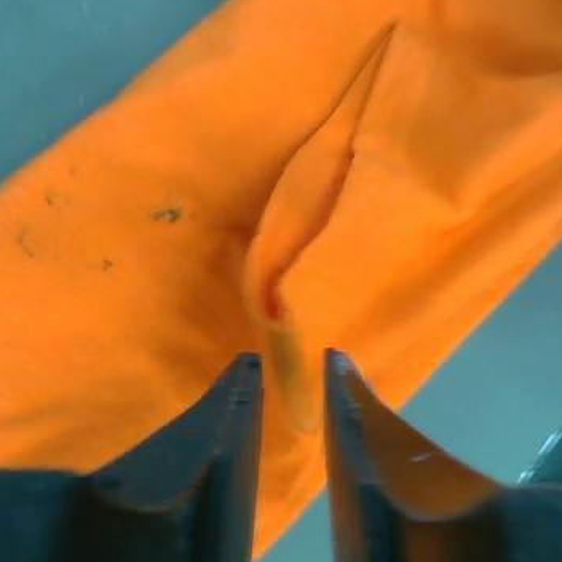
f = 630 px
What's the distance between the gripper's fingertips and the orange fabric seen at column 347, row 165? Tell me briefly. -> Distance is 9.9 cm.
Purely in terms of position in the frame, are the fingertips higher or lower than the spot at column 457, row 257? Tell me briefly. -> The fingertips are lower in the frame.
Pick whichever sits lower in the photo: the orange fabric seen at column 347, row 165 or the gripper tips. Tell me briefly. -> In the photo, the gripper tips appear lower than the orange fabric seen at column 347, row 165.
